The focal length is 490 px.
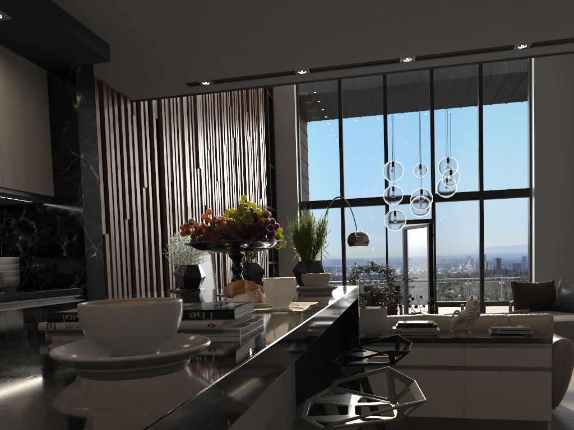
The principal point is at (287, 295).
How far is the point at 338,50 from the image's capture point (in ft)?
10.5

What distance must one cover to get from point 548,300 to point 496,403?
200 inches

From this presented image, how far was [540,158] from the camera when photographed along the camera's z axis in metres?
8.66

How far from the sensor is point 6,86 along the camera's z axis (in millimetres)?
2801

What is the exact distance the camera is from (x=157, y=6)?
8.56 ft

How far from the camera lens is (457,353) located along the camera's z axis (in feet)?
11.5

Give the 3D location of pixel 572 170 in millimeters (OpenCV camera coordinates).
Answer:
(4979, -2174, 8571)

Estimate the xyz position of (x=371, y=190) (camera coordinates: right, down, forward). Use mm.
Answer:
(1647, -2046, 9576)

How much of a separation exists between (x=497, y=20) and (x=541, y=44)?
57 cm

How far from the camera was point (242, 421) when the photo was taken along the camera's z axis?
1.47 metres

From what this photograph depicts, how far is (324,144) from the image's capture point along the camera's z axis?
9.71 meters

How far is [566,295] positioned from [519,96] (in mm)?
3918

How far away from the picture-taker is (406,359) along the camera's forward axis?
3594 mm

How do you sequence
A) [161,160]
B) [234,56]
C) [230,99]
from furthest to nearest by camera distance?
[230,99] → [161,160] → [234,56]

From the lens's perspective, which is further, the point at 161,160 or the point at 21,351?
the point at 161,160

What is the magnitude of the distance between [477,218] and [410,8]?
7113mm

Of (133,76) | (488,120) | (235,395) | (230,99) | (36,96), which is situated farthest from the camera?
(488,120)

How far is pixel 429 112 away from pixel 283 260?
12.9 feet

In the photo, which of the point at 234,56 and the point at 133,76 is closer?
the point at 234,56

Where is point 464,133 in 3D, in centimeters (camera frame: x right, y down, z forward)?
(331, -301, 915)

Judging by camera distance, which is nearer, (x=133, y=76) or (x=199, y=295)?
(x=199, y=295)

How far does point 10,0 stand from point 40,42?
44cm

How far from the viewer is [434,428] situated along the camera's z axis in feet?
11.8
